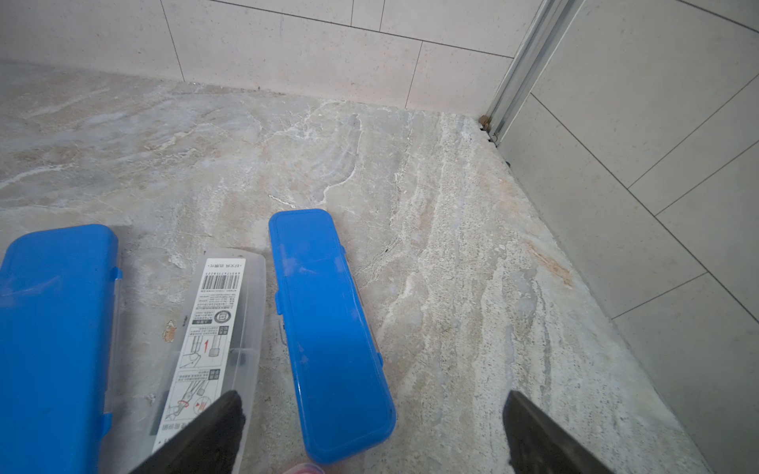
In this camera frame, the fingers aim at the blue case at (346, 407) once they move down.
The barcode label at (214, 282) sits 0.129 m from the gripper's fingertips.
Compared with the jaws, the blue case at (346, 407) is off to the left.
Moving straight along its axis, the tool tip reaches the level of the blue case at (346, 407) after 0.033 m.
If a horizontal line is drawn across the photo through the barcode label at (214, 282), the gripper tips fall below it.
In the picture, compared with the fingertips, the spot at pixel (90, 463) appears lower.
